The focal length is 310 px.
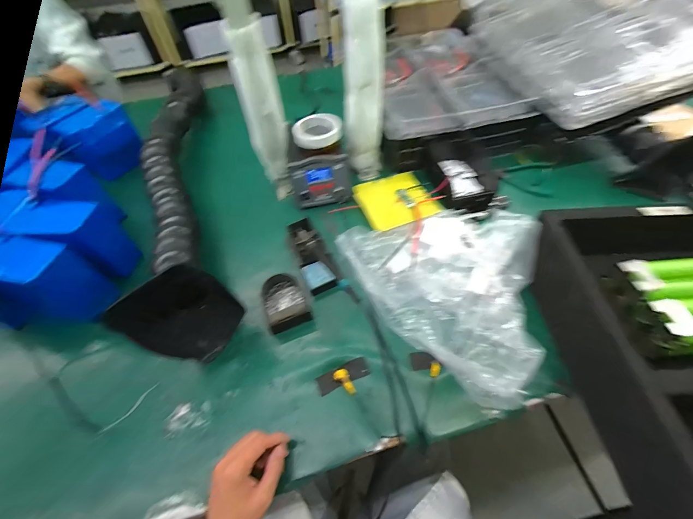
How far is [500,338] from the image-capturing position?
0.471 meters

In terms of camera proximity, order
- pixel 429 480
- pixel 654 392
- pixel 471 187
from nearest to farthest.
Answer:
pixel 654 392
pixel 429 480
pixel 471 187

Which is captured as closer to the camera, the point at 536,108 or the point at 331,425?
the point at 331,425

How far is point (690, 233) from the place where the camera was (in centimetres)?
68.5

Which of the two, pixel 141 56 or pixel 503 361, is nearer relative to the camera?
pixel 503 361

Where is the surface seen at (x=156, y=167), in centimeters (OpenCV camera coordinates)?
(-40.3, -19.5, 65.5)

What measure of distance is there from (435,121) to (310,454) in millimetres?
694

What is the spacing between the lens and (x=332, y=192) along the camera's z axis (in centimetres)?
69.1

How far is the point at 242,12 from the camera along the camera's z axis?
1.631 feet

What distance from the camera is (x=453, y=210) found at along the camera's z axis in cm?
66.2

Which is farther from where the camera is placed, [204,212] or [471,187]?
[204,212]

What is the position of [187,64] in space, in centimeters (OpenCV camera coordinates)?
(-105.0, -128.8, 204.3)

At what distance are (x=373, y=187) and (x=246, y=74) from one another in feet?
1.108

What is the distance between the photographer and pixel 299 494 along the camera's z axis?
18.79 inches

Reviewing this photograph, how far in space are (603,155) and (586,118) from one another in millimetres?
124

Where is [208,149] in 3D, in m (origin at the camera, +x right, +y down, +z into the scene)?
(-0.447, -0.355, 1.000)

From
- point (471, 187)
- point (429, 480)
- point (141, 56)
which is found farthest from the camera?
point (141, 56)

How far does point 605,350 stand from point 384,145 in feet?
1.842

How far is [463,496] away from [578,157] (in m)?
0.780

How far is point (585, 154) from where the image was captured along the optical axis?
73.7cm

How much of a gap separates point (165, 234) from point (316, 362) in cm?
34.9

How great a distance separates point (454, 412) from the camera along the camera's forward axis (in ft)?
1.445

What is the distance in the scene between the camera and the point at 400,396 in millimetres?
450
